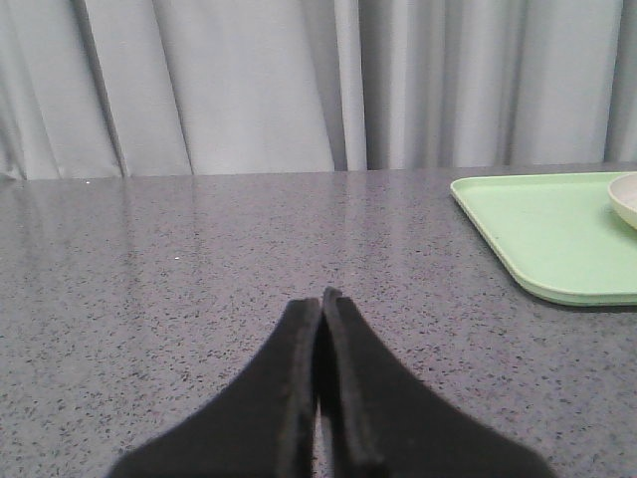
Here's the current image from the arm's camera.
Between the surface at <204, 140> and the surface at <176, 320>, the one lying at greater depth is the surface at <204, 140>.
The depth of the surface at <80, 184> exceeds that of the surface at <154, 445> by 588 millimetres.
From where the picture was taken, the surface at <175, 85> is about 630 millimetres away.
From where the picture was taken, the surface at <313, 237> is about 436 millimetres away.
